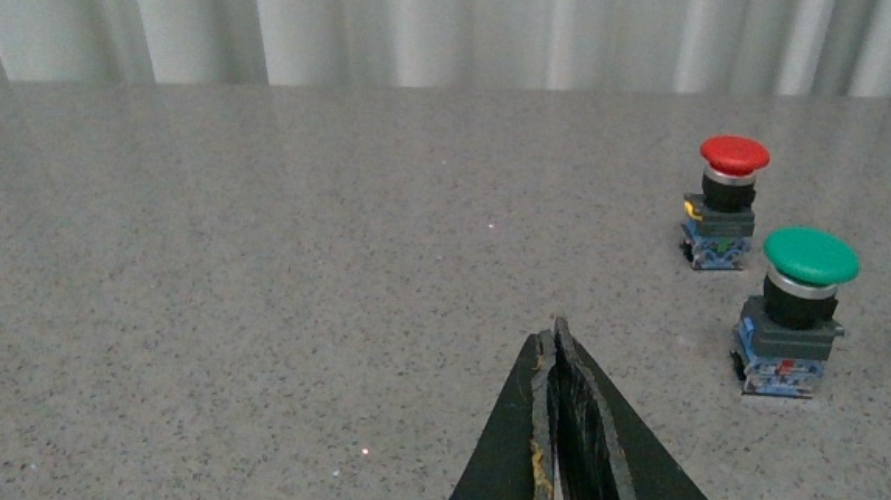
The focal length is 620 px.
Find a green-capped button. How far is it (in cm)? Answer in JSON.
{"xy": [806, 253], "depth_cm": 26.0}
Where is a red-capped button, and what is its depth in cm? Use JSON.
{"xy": [734, 156], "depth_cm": 34.8}
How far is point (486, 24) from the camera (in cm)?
65.8
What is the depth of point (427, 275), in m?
0.373
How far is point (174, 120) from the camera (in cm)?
59.2
